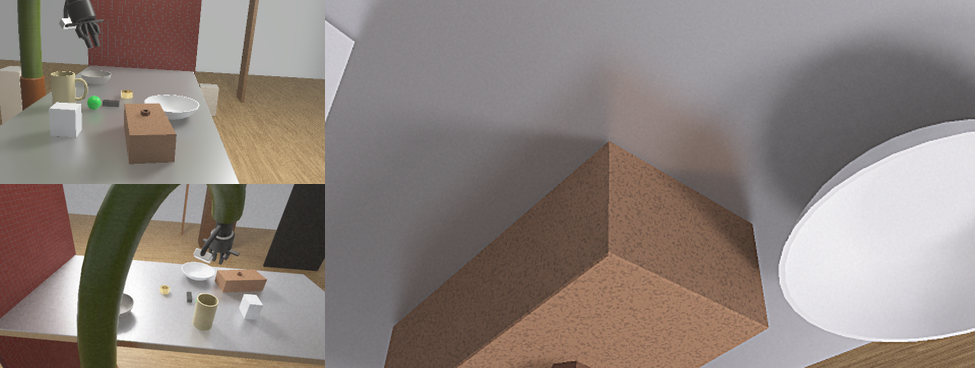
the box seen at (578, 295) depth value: 31.2 cm.
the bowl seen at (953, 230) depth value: 38.4 cm.
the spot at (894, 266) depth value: 39.7 cm.
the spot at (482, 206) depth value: 36.3 cm.
